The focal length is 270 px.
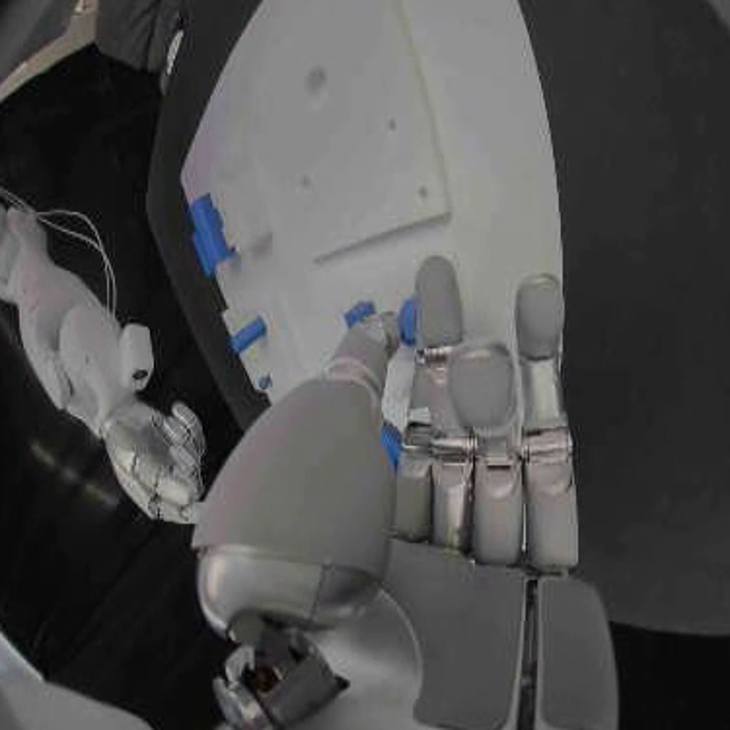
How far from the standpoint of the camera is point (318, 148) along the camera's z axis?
139 mm

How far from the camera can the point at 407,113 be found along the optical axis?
0.100 metres

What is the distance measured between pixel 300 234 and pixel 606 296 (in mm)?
189

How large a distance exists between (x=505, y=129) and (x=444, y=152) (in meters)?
0.029

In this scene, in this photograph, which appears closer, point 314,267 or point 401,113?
point 401,113

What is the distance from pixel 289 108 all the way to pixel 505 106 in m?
0.127

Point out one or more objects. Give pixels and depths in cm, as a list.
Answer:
- task board (382, 137): 11.3 cm

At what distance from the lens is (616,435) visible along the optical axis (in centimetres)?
10.7

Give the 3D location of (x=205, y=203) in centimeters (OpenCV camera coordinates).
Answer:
(-16.2, -13.2, 22.6)

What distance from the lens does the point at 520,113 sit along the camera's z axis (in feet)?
0.253

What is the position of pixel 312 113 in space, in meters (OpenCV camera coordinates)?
(-0.033, -0.118, 0.130)

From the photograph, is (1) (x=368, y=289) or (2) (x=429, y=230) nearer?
(2) (x=429, y=230)

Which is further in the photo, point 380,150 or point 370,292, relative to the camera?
point 370,292

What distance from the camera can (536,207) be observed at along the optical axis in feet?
0.297

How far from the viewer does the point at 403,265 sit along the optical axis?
0.145 meters

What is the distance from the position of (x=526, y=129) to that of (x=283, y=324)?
23.0 cm

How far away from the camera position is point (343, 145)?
128 mm

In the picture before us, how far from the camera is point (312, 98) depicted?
0.408ft
